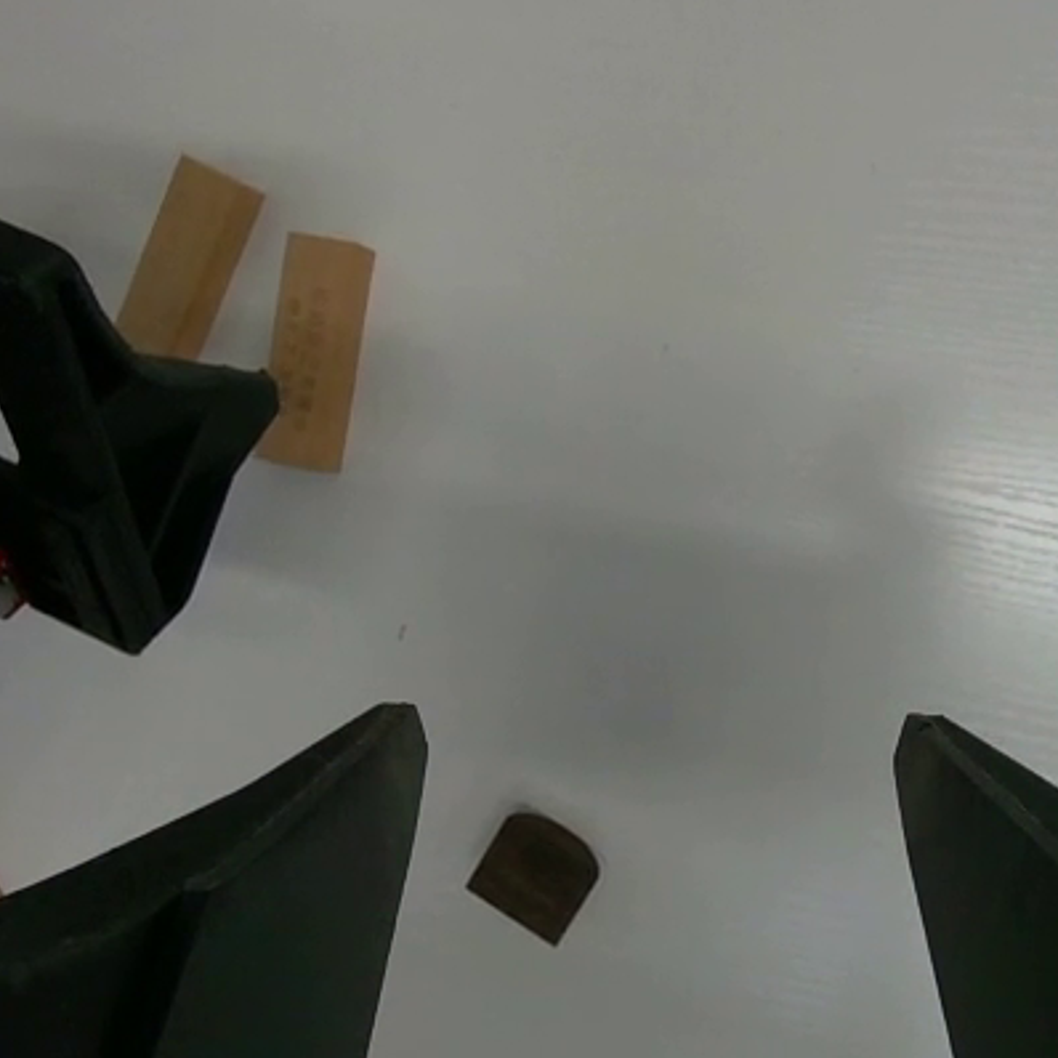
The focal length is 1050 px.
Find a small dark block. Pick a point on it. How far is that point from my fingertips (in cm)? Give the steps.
Where the fingertips would meet: pixel (650, 736), depth ≈ 14.9 cm
Small dark block: pixel (535, 875), depth ≈ 33.5 cm
Forward = object depth − fingertip depth = 33.5 − 14.9 = 18.6 cm
Right of the fingertips ≈ -4.0 cm
Down from the fingertips ≈ 7.2 cm
Total distance = √(forward² + right² + down²) = √(18.6² + (-4.0)² + 7.2²) = 20.3 cm
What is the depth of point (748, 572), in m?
0.331
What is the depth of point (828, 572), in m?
0.326
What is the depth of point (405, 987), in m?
0.366
